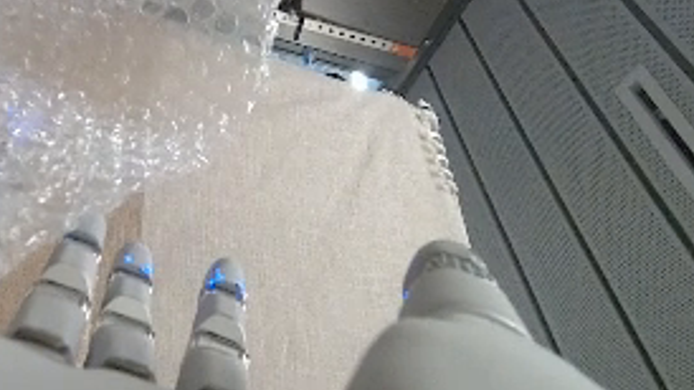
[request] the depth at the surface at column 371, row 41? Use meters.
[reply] 2.36 m.
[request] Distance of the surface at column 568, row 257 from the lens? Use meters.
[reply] 1.66 m.
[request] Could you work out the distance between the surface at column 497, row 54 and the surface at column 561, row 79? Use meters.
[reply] 0.30 m.
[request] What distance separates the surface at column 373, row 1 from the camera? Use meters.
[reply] 2.27 m.
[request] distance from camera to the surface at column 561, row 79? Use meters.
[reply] 1.85 m.
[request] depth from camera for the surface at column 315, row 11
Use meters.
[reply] 2.24 m.
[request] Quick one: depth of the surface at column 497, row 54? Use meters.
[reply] 2.10 m.
